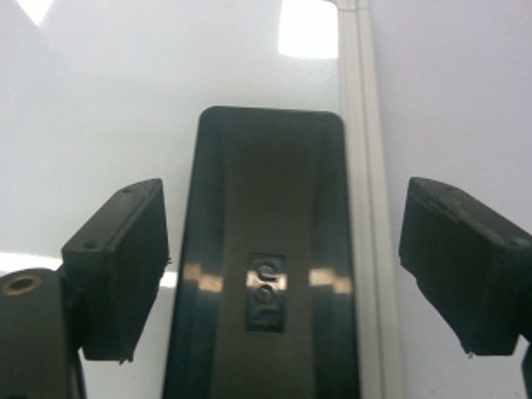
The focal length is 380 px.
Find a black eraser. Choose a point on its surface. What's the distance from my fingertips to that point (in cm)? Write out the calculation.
Where the fingertips would meet: pixel (287, 229), depth ≈ 11.2 cm
Black eraser: pixel (267, 174), depth ≈ 12.2 cm
Ahead = object depth - fingertip depth = 12.2 - 11.2 = 1.0 cm
Right of the fingertips ≈ -0.6 cm
Down from the fingertips ≈ -1.7 cm
Straight-line distance = √(ahead² + right² + down²) = √(1.0² + (-0.6)² + (-1.7)²) = 2.1 cm
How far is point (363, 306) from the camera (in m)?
0.13
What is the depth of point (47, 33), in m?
0.20
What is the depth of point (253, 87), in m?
0.18
